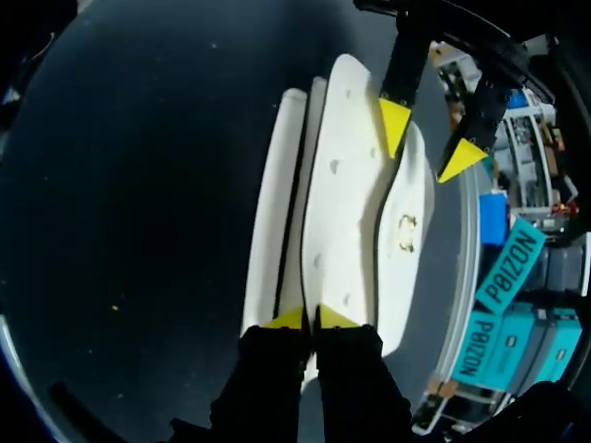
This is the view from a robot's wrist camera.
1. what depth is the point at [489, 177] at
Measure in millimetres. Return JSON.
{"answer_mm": 799}
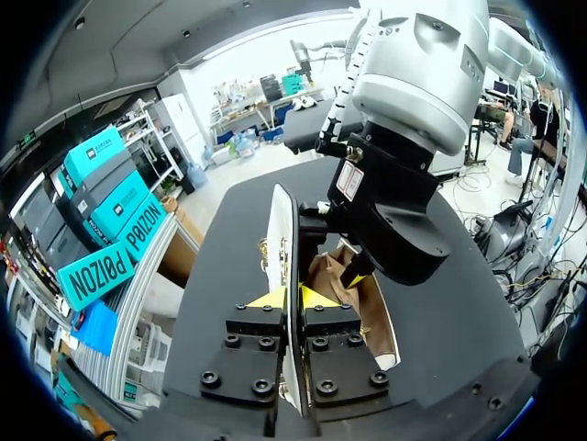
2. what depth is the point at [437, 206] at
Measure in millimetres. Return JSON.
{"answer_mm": 375}
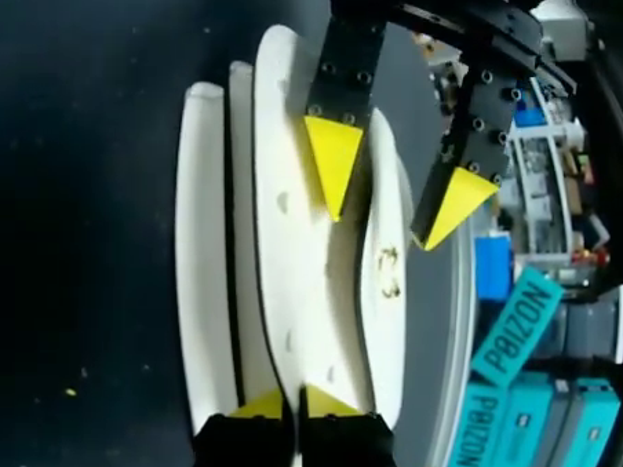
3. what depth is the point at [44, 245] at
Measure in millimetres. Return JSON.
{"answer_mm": 73}
